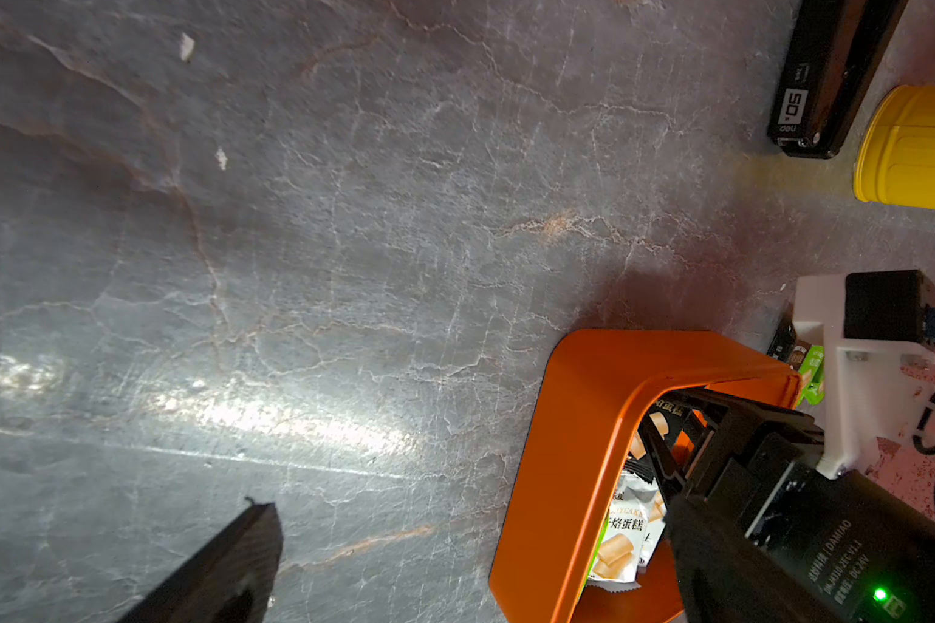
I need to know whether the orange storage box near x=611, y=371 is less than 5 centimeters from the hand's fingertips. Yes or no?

no

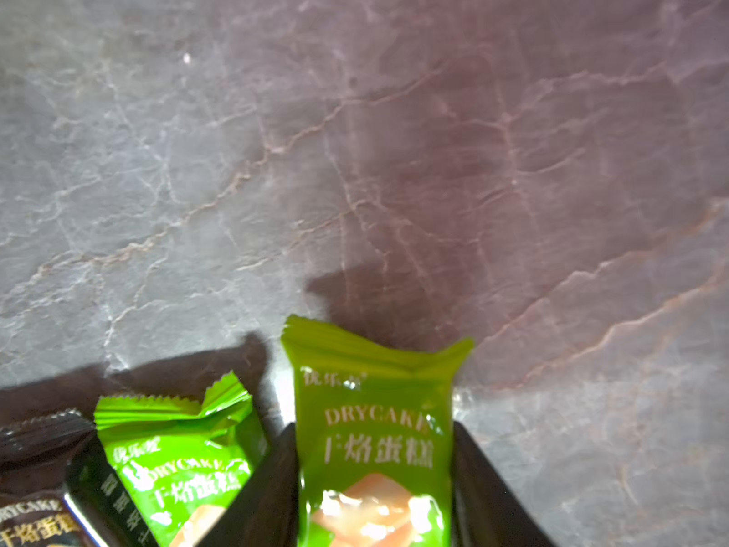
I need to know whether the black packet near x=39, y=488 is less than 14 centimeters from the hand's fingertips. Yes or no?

yes

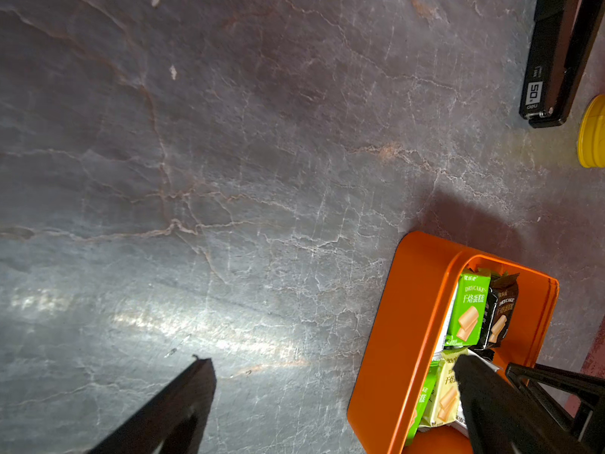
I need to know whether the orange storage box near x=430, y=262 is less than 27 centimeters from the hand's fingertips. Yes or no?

yes

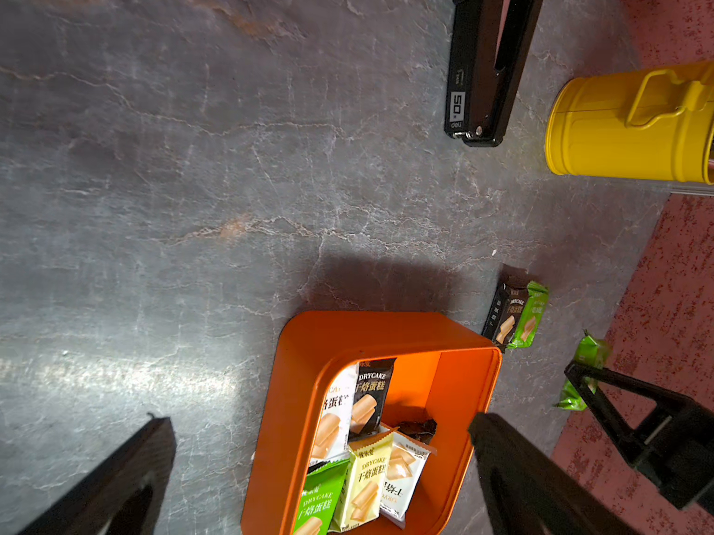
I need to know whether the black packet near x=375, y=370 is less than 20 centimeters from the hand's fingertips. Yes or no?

yes

